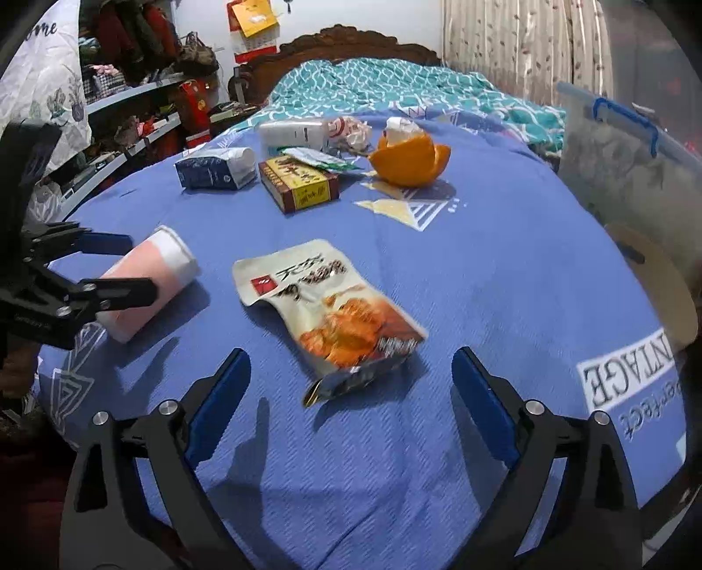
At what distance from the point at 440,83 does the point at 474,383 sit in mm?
1987

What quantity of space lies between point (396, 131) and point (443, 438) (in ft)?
0.832

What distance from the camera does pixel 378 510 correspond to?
0.277ft

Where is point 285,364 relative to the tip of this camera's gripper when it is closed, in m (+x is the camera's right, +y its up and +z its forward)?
(-0.036, -0.007, 0.010)

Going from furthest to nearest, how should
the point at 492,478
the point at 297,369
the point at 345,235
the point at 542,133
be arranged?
the point at 542,133 → the point at 345,235 → the point at 297,369 → the point at 492,478

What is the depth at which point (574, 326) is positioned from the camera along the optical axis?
0.442ft

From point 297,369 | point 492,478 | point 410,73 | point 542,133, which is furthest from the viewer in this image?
point 410,73

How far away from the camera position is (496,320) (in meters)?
0.147

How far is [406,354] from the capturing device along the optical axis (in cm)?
11.7

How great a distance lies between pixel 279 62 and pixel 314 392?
2.437 metres

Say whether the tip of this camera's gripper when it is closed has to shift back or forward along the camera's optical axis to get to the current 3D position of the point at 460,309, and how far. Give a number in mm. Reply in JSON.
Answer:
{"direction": "forward", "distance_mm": 27}

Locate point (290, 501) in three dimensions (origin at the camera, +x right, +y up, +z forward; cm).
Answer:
(-2.7, -9.6, 8.8)

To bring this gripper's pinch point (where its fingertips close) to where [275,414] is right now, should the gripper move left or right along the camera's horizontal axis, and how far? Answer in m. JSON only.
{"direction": "left", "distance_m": 0.038}

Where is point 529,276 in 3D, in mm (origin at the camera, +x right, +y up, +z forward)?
(133, 4, 170)

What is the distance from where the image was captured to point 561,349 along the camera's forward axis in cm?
12.6

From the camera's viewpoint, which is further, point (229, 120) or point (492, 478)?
point (229, 120)

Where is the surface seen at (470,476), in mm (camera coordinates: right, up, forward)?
(54, -86, 89)

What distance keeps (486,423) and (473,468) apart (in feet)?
0.128

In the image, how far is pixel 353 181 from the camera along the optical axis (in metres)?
0.291

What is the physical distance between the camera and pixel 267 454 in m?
0.105

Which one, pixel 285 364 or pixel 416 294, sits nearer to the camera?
pixel 285 364

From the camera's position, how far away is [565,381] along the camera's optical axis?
0.364 feet

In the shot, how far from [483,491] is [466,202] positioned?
0.806 feet

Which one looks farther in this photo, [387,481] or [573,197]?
[573,197]

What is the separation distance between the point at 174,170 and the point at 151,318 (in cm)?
47.3

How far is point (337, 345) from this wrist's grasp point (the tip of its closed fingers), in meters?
0.016

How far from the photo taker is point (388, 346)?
11.5 cm
